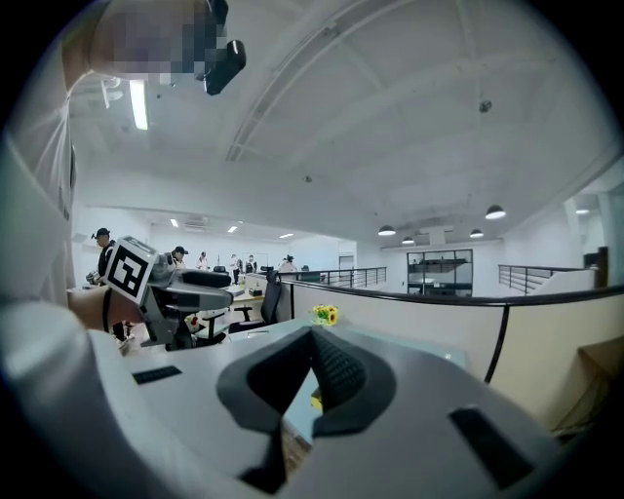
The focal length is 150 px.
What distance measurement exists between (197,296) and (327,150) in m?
3.476

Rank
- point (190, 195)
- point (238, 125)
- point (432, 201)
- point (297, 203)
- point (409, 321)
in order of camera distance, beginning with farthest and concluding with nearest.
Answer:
point (432, 201)
point (297, 203)
point (190, 195)
point (238, 125)
point (409, 321)

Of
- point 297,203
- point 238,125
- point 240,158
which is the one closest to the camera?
point 238,125

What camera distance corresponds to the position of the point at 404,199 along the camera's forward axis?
4380mm

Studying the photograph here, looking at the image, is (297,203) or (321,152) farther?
(297,203)

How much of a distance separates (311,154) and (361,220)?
3161 millimetres

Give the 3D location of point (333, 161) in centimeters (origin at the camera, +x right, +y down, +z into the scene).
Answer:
(49.8, -208.9, 310.5)

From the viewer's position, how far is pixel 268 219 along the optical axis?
11.057ft

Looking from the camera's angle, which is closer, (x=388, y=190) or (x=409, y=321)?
(x=409, y=321)

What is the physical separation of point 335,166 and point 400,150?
1512mm

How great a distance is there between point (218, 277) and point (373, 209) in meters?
5.816

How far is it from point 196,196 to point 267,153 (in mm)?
1735

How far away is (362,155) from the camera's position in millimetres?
2851

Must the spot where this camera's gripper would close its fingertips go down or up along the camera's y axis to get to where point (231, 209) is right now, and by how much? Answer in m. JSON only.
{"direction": "up", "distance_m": 0.952}

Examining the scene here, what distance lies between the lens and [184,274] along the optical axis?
215 millimetres

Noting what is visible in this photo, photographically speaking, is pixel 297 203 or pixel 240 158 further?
pixel 297 203

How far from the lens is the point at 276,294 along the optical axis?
1.649 metres

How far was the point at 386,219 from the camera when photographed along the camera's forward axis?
5.579 m

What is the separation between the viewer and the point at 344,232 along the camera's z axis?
15.956 feet

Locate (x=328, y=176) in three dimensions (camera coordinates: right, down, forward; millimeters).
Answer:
(417, -1987, 3695)

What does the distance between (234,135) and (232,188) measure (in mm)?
1103

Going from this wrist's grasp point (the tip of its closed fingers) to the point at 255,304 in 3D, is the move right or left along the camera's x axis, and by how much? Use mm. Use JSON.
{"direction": "left", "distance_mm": 855}

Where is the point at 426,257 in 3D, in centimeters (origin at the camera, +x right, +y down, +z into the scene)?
(520.0, 31.3, 574.9)

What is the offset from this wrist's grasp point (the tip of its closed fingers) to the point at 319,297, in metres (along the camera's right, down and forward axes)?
(0.073, 0.404, 1.292)

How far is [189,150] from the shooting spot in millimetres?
2147

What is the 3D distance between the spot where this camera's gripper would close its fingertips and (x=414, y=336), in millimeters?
1054

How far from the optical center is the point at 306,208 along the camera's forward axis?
3.919 metres
